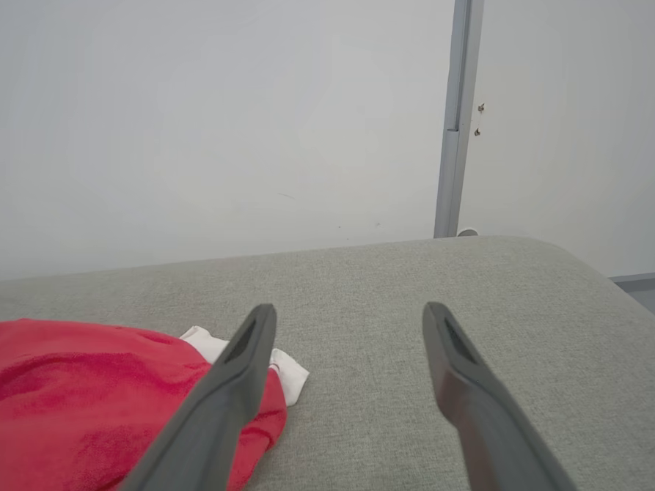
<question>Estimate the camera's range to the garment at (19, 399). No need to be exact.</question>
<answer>roughly 19 centimetres</answer>
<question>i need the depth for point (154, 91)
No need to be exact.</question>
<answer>roughly 49 centimetres</answer>
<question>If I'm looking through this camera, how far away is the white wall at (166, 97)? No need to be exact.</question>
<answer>roughly 50 centimetres</answer>
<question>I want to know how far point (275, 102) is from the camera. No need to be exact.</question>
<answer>roughly 51 centimetres</answer>
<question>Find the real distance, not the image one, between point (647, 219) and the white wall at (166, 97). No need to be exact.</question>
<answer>roughly 94 centimetres</answer>
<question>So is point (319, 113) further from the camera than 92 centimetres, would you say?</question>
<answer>no</answer>
